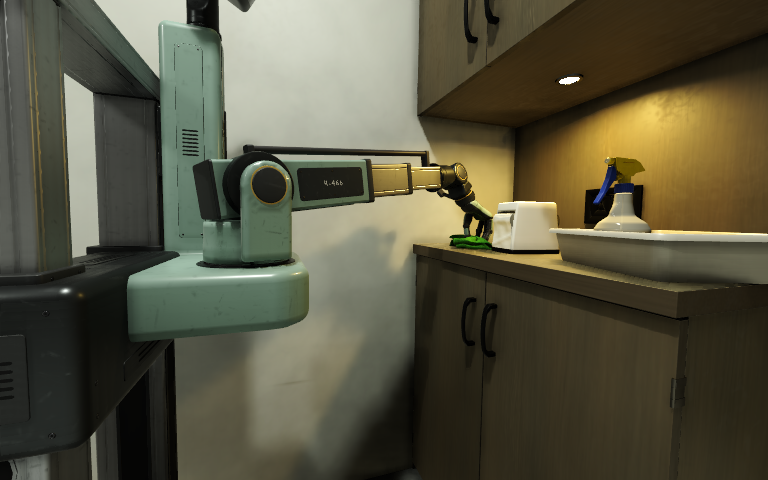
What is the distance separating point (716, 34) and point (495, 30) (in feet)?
1.447

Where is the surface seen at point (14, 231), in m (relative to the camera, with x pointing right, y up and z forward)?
(-0.364, 0.008, 0.314)

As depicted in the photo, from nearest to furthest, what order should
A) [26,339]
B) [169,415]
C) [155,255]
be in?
1. [26,339]
2. [155,255]
3. [169,415]

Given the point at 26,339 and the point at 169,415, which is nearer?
the point at 26,339

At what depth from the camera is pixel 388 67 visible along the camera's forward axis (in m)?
1.147

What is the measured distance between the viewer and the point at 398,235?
1200mm

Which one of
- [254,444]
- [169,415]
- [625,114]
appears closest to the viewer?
[169,415]

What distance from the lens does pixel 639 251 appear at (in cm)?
50.2

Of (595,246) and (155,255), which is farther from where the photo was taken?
(595,246)

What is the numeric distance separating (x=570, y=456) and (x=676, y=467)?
176 millimetres

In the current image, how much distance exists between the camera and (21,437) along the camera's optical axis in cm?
30.1

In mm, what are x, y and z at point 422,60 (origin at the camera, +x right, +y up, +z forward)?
(138, 644, 1144)

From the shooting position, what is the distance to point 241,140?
1009mm

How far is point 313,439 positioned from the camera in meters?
1.143

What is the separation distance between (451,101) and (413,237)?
19.29 inches

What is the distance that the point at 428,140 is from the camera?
1.215 meters

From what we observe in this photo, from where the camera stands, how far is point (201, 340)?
3.306ft

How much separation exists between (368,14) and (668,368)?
125.7 cm

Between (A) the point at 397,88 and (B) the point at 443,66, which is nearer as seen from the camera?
(B) the point at 443,66

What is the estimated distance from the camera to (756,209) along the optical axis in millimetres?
669

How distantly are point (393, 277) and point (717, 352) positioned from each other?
34.17 inches

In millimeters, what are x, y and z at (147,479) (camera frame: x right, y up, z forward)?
(-491, -497, 662)

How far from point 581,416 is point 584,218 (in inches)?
26.62
